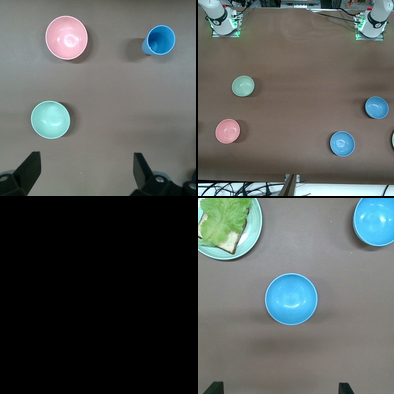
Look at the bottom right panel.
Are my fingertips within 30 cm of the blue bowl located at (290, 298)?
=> no
